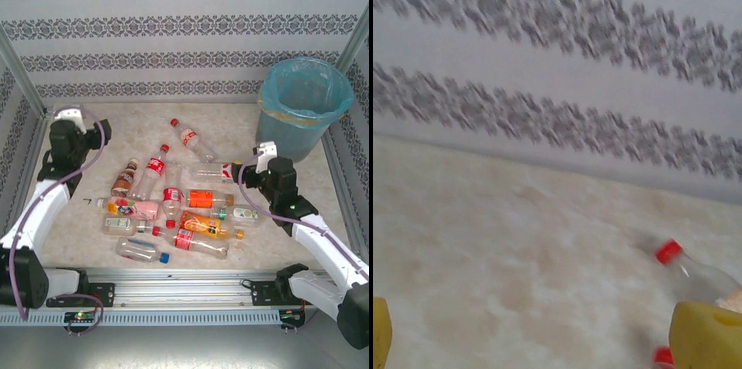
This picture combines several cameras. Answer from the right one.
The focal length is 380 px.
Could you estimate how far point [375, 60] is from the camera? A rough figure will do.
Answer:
about 412 mm
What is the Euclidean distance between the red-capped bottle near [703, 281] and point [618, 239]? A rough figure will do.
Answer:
about 109 mm
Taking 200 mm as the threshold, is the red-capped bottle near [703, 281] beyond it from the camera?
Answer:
yes
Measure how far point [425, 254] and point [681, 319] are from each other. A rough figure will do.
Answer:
about 346 mm
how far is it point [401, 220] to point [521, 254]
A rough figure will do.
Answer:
about 139 mm
